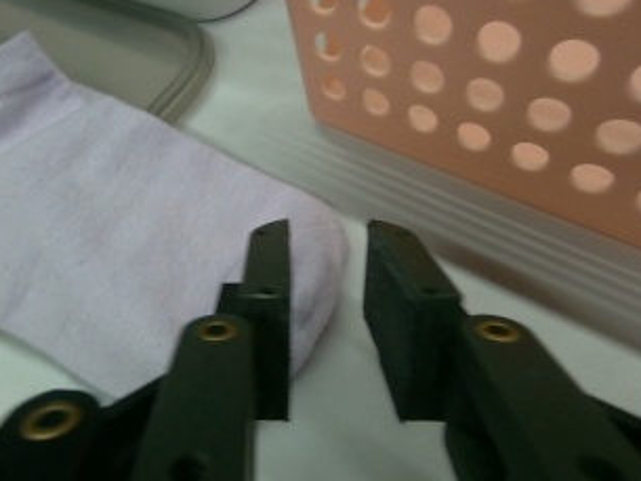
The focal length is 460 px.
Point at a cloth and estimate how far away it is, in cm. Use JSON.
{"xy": [53, 208], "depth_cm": 13.0}
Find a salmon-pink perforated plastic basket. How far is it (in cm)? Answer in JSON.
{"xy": [545, 85], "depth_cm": 9.8}
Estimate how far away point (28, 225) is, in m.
0.128
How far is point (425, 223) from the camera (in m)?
0.138
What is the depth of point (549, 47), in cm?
9.1
